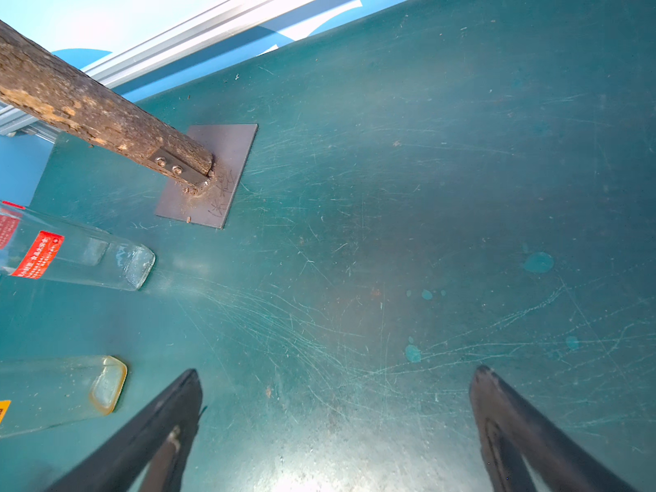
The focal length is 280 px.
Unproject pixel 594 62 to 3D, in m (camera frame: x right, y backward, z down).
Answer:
(0.235, -0.234, -0.151)

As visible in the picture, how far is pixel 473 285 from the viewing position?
8.95 inches

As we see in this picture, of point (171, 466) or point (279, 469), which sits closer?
point (171, 466)

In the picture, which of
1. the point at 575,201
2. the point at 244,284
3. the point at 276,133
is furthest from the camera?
the point at 276,133

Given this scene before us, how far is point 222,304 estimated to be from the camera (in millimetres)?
324

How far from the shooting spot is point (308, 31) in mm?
386

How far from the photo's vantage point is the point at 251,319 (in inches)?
11.89

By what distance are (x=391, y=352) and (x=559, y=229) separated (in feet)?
0.525

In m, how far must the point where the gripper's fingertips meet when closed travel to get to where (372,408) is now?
0.162

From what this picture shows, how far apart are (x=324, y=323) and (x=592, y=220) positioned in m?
0.230

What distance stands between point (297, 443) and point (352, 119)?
1.029ft

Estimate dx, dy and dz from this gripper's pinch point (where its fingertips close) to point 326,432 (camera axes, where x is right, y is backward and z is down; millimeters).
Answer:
(-2, -146, 102)

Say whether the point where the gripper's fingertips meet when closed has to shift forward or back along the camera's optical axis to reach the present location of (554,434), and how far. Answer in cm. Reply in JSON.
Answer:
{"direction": "back", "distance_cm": 3.0}

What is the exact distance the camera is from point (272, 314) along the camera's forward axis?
0.294m

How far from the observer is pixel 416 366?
22.9cm

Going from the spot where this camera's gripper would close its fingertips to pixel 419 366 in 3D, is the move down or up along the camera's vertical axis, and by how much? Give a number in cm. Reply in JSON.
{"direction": "down", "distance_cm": 4.4}

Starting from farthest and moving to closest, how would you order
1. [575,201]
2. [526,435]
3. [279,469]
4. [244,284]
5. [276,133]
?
[276,133] > [244,284] > [279,469] > [575,201] > [526,435]

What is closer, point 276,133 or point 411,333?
point 411,333

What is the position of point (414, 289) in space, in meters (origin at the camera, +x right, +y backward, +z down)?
(0.076, -0.245, 0.035)

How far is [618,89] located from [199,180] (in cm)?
44.6

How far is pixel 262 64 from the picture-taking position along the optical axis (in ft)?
1.371

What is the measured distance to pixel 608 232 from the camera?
20.1cm

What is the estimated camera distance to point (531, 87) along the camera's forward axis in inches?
9.80

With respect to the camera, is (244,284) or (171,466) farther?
(244,284)

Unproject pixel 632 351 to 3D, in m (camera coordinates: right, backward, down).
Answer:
(0.198, -0.182, 0.064)

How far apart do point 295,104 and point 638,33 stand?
0.340m

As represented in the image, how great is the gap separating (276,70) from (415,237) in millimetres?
319
